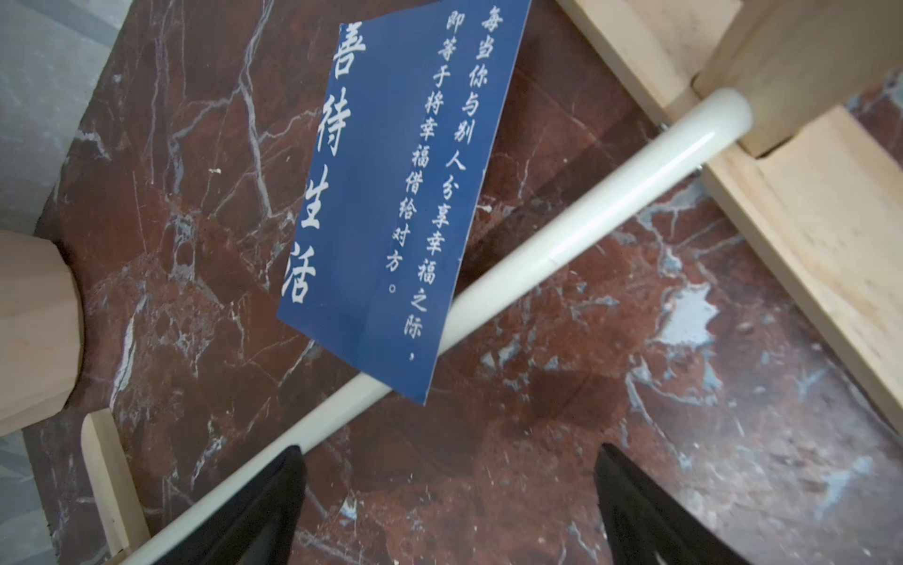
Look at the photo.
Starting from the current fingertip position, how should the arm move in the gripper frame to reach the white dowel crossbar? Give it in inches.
2.8 inches to the right, 3.4 inches up and 1.1 inches forward
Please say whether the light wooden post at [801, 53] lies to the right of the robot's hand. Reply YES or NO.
YES
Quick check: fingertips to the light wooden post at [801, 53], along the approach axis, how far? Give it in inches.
0.3 inches
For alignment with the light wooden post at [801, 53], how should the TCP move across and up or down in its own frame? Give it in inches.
2.6 inches to the right and 3.8 inches up
